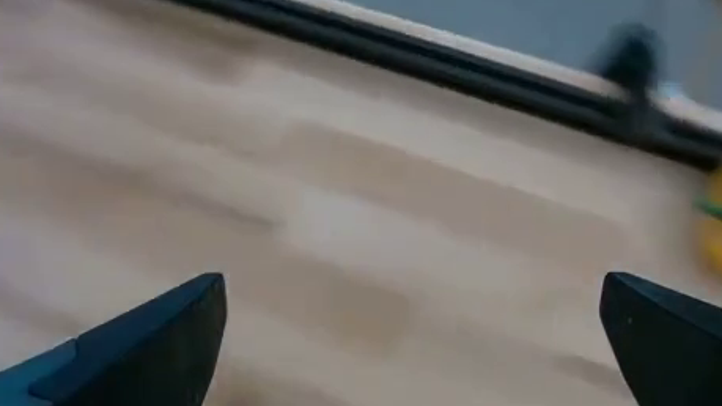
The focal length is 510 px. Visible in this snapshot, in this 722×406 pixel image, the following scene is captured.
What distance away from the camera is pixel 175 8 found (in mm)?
395

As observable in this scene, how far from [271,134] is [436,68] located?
12.1cm

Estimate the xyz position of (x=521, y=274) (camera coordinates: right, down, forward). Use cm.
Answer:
(10.1, 4.5, 31.5)

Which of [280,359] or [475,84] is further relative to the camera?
[475,84]

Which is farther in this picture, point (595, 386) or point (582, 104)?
point (582, 104)

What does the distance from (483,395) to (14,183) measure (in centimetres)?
34.6

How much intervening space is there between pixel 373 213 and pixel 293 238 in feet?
0.180

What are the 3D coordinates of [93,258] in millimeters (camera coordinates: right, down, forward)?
(-177, 37, 343)

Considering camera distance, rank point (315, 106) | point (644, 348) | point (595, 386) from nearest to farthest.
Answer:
1. point (644, 348)
2. point (595, 386)
3. point (315, 106)

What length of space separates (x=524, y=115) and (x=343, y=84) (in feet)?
0.417

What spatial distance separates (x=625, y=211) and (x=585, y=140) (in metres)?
0.053

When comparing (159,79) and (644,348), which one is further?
(159,79)

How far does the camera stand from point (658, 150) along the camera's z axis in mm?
328

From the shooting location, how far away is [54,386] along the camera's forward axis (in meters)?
0.062

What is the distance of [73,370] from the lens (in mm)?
66

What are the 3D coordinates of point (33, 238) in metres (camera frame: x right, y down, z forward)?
(-0.221, 0.024, 0.351)

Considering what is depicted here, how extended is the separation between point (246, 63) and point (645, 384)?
0.343 metres

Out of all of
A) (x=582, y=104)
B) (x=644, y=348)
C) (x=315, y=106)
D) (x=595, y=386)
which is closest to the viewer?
(x=644, y=348)

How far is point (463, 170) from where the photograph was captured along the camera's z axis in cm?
33.9

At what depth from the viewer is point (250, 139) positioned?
0.359 m

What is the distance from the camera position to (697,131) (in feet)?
1.031

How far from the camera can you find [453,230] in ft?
1.075

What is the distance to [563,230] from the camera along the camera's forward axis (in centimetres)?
32.1
